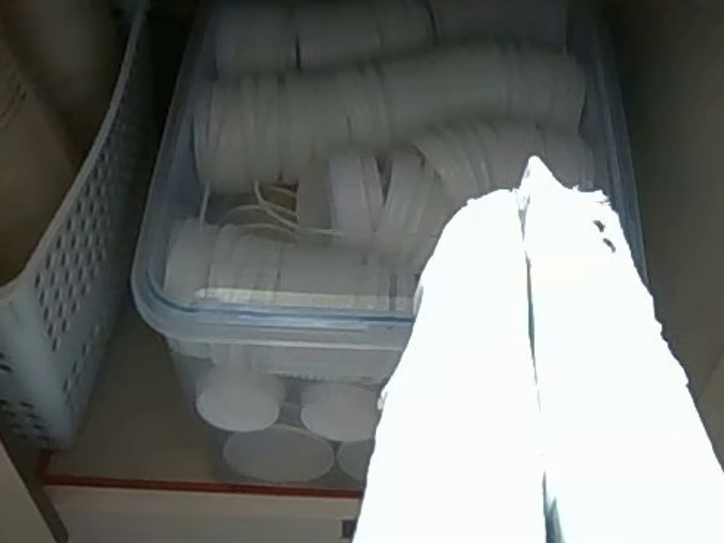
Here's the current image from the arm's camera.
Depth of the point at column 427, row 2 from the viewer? 0.751 meters
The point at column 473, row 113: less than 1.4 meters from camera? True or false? True
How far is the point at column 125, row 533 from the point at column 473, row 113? 0.398 meters
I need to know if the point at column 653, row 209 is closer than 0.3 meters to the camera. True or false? False
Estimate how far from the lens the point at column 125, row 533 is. 0.718 meters
